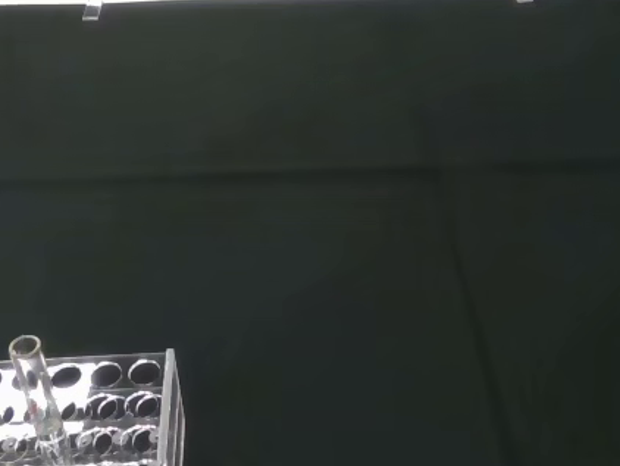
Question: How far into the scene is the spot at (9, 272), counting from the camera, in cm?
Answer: 71

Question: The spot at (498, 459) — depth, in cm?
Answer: 59

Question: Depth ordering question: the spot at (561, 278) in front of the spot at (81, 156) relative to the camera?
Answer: Yes.

